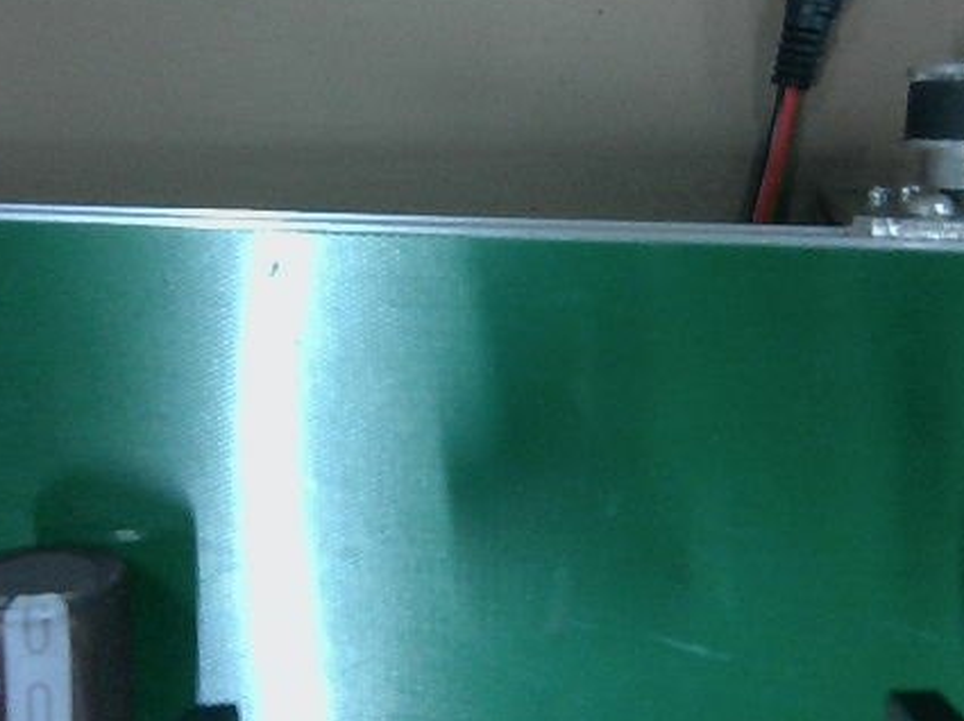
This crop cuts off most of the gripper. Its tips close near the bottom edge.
lateral/vertical alignment correction for the capacitor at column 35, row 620
(Unit: cm)
For the TCP to aim directly at the capacitor, the required in-plane correction is 8.4 centimeters to the left and 1.1 centimeters up.
How far must the jaws travel forward to reach the level of the capacitor? (Unit: cm)
The approach depth from the fingertips to the capacitor is about 1.2 centimeters.
